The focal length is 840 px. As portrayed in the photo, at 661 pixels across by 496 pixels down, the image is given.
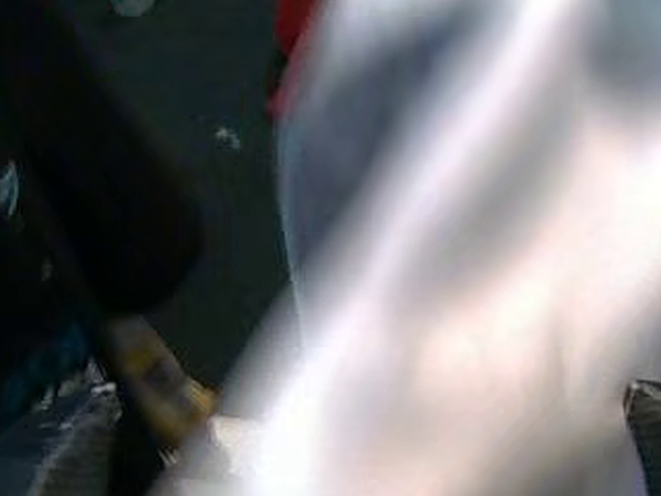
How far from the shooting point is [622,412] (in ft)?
0.335

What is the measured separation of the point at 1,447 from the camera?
8.6 centimetres

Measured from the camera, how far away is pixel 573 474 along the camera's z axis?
0.102 m

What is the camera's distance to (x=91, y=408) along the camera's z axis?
9.8 cm

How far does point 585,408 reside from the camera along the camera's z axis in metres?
0.101

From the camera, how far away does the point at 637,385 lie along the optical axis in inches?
4.09

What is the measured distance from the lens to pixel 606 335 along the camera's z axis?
0.102 metres

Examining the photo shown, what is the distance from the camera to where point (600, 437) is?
0.101 meters
